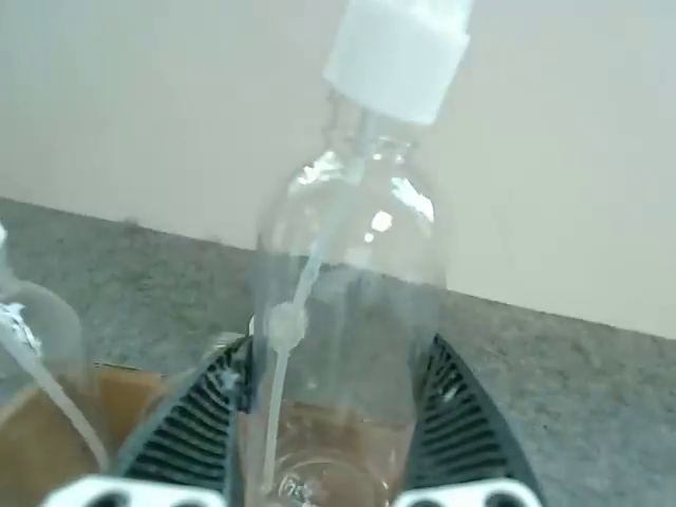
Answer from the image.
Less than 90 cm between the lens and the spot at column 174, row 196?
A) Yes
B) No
A)
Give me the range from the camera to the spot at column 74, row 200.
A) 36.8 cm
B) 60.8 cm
A)
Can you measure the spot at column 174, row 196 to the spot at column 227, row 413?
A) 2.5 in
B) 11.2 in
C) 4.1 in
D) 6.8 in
B)
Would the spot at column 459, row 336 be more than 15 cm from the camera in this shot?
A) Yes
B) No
A)
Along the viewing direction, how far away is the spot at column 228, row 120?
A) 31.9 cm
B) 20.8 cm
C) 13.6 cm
A)
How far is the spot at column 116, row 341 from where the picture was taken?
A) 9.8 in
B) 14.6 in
A)
